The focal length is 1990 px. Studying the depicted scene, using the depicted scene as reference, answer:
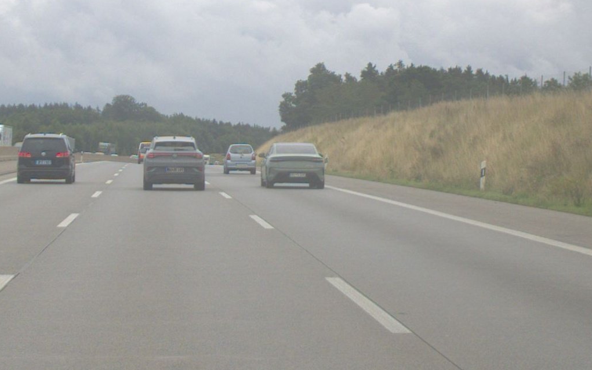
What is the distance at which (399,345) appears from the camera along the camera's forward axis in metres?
14.7

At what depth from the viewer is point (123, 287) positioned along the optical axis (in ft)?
64.9

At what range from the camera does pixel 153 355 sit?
13735mm

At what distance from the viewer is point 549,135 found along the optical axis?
75100 mm

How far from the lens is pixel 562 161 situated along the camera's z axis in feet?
221

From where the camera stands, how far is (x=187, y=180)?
57178 millimetres

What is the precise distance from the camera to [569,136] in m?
70.9

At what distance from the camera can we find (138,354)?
13910 mm

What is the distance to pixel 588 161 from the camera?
208 feet
